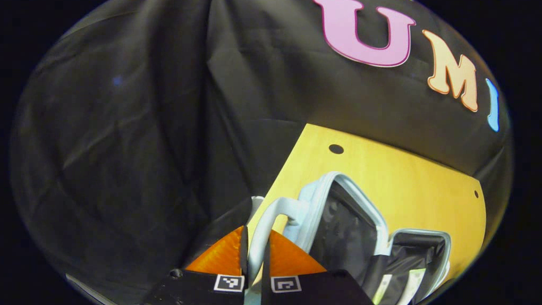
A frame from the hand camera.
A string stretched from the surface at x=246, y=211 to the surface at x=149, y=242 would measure 61.0 cm.
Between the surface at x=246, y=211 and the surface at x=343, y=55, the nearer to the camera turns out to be the surface at x=343, y=55.
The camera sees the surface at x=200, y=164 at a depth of 63.5 cm.
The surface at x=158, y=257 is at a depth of 42.1 cm.
